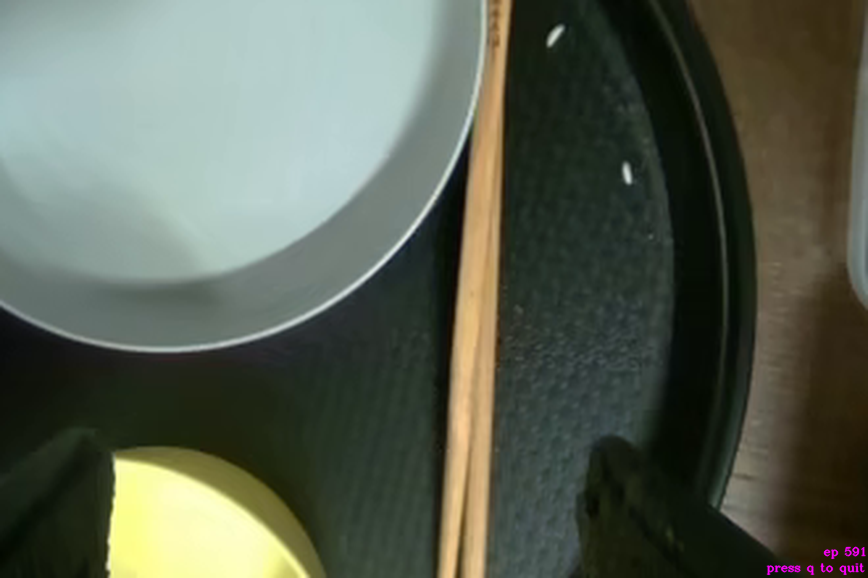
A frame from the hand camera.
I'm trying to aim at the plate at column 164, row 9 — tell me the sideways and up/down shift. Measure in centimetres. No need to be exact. Left by 5 cm, up by 1 cm
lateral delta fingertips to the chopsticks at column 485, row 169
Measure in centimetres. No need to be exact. Right by 4 cm
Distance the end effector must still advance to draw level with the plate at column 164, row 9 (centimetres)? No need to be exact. 18 cm
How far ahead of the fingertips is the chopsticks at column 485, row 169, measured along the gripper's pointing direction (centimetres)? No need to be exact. 14 cm
